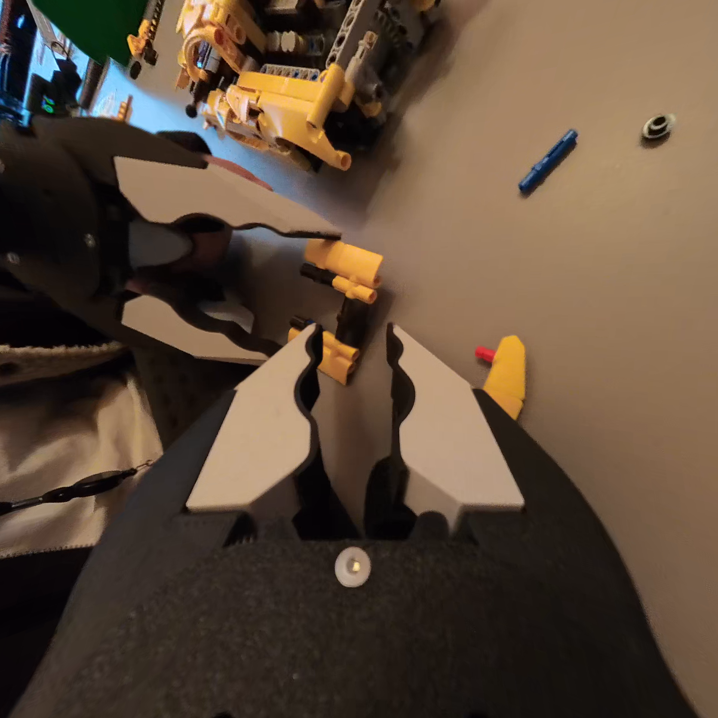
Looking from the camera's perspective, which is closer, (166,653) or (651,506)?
(166,653)

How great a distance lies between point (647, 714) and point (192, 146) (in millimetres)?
236

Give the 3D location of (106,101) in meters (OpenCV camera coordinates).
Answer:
(-0.434, -0.441, 0.517)

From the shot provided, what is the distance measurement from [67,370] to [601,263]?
0.425m

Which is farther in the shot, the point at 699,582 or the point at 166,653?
the point at 699,582

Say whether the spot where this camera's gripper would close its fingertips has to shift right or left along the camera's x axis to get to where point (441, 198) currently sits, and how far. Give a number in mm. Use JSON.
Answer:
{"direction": "right", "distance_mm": 41}

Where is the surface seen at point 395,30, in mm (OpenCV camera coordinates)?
(18, -163, 150)

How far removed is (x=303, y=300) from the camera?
7.70 inches

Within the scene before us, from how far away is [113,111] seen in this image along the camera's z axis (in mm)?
484

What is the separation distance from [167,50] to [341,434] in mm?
526

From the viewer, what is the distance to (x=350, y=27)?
0.132 metres

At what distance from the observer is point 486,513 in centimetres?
6.1

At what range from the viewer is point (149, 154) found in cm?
13.0

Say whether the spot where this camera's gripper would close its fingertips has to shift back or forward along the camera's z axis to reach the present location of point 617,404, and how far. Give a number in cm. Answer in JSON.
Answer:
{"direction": "back", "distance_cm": 5.0}

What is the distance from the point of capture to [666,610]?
91 mm

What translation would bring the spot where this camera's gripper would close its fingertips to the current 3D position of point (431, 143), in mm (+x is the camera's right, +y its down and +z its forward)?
(38, -94, 1)

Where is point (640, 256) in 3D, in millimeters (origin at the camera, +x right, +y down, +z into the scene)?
(96, -35, 103)

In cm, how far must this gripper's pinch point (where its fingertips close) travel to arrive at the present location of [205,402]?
12.8

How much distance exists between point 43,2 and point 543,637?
73.5cm

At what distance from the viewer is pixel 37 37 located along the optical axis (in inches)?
45.28

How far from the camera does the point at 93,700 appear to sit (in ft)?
0.123

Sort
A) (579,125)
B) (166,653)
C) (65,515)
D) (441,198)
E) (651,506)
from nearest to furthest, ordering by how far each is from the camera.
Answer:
1. (166,653)
2. (651,506)
3. (579,125)
4. (441,198)
5. (65,515)

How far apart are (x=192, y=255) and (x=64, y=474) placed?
230mm

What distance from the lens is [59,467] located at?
0.259 m

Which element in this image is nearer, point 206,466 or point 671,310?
point 206,466

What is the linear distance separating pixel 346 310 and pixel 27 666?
273 mm

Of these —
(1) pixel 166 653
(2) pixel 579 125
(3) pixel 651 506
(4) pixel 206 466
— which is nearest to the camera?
(1) pixel 166 653
